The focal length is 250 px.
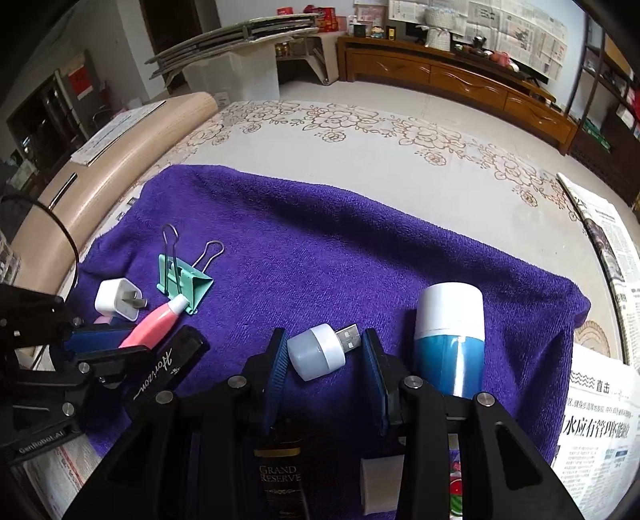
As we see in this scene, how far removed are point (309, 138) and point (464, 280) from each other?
0.216 metres

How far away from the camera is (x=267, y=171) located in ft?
0.710

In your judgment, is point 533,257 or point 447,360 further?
point 533,257

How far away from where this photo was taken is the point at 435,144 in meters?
0.228

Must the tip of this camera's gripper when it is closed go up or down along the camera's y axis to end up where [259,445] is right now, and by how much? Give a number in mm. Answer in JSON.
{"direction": "down", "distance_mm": 45}

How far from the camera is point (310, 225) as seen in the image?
15.6 cm

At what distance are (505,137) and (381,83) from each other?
96.3cm

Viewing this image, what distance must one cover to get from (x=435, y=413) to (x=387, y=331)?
6.9 cm

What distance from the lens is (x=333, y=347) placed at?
0.106 m

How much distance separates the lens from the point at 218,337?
0.132 m

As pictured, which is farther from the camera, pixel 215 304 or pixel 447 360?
pixel 215 304

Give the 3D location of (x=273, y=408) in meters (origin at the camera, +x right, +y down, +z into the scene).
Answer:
(-0.019, 0.049, 0.079)

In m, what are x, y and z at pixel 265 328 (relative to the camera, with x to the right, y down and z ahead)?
(-0.034, 0.031, 0.134)

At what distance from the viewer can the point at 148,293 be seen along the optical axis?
0.494 feet

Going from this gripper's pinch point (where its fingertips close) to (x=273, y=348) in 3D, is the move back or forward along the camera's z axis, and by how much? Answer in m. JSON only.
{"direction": "back", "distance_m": 0.028}

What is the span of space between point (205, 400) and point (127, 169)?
1.100 feet

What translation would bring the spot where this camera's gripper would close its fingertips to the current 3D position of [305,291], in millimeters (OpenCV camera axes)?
(-13, -26, 15)

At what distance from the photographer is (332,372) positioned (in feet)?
0.391

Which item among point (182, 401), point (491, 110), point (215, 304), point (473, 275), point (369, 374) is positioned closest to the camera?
point (182, 401)

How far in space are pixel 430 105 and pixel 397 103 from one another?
23.1 centimetres

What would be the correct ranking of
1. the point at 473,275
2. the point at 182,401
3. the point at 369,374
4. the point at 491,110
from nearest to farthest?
the point at 182,401, the point at 369,374, the point at 473,275, the point at 491,110

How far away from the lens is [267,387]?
78 mm

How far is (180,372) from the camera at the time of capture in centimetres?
11.4

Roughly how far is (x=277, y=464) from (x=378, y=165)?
23.5 centimetres

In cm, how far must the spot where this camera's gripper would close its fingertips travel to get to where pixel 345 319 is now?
1.5

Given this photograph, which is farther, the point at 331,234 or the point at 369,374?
the point at 331,234

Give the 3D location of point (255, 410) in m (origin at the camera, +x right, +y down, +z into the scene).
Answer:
(-0.023, 0.045, 0.069)
